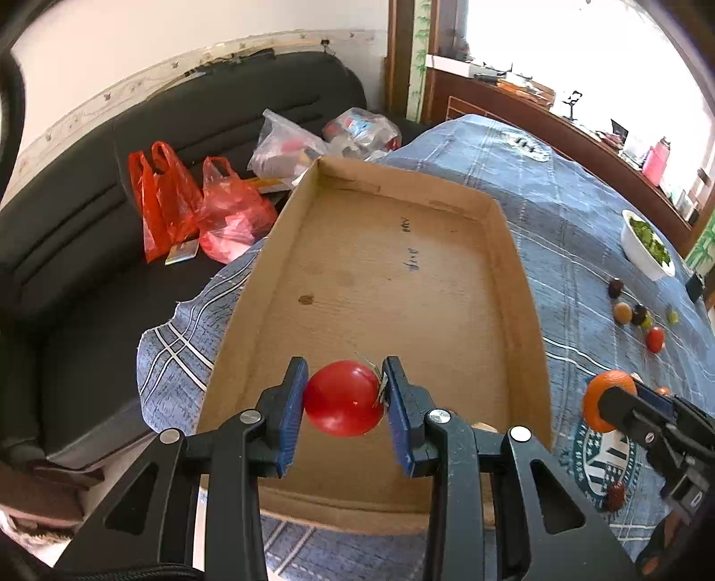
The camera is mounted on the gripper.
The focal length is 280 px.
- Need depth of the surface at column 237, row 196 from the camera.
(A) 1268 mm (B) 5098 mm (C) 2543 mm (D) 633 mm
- D
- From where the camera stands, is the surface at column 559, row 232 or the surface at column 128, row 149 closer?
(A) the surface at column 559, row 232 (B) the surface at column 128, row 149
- A
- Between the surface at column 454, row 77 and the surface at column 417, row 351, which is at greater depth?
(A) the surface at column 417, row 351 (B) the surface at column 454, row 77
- B
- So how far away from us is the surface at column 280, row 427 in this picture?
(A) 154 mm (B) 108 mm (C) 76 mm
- C
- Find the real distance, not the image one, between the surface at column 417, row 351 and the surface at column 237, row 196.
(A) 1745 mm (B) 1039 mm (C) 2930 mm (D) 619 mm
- D
